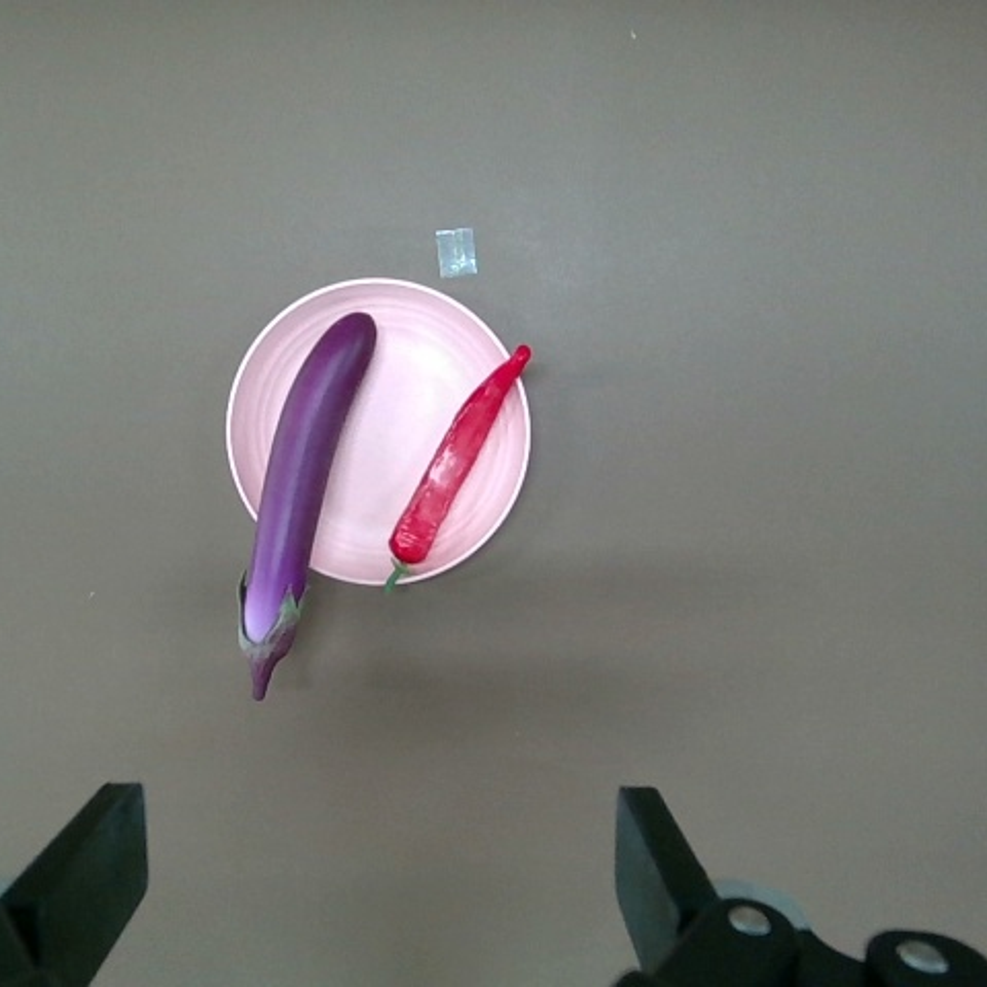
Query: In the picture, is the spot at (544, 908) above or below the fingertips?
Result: below
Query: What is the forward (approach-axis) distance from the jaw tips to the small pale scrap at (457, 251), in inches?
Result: 14.5 in
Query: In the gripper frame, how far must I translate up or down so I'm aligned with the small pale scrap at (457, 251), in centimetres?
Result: 19.2 cm up
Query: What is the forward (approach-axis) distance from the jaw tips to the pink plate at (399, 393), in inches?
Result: 14.5 in
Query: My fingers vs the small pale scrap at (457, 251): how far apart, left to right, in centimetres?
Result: 2.5 cm to the right
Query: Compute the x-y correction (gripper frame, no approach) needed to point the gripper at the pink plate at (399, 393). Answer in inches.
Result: 0.5 in to the left / 4.0 in up
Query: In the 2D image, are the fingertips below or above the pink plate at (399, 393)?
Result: below
